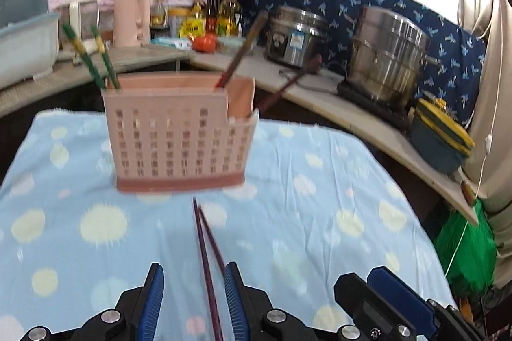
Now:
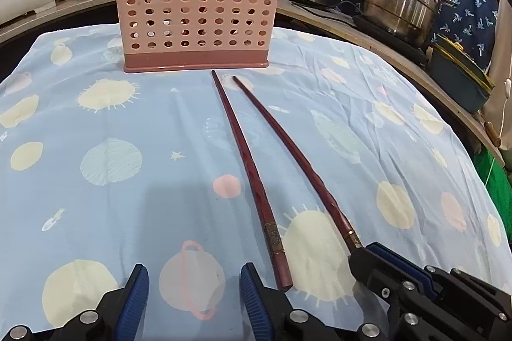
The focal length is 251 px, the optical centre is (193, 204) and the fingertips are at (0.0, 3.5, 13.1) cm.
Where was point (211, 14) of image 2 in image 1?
[193, 148]
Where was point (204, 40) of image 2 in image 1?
[187, 169]
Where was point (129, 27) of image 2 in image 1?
[120, 156]
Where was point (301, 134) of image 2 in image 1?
[259, 273]
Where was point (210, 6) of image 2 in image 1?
[192, 141]
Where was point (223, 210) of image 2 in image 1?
out of view
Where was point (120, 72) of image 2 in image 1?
[113, 192]
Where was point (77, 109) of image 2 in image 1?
[80, 240]
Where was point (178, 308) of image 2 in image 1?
out of view
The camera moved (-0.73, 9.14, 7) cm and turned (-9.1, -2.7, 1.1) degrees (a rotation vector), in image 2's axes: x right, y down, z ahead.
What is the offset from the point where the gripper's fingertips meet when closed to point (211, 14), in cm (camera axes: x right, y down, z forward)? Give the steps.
Same point in image 1: (193, 148)
Lens distortion: too large to triangulate
Estimated depth ≈ 21.4 cm
Right of the camera ≈ 2.0 cm
Down from the camera ≈ -20.5 cm
From the fingertips = (right, down, depth) - fingertips = (2.0, -20.5, 21.4) - (0.0, 3.5, 13.1) = (2.0, -24.0, 8.3) cm
Would closing now pinch that exact spot? no
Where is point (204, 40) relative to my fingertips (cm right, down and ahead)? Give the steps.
Same point in image 1: (187, 169)
Lens distortion: too large to triangulate
Estimated depth ≈ 24.0 cm
Right of the camera ≈ 1.3 cm
Down from the camera ≈ -18.6 cm
From the fingertips = (right, down, depth) - fingertips = (1.3, -18.6, 24.0) - (0.0, 3.5, 13.1) = (1.3, -22.1, 10.9) cm
Would closing now pinch that exact spot? no
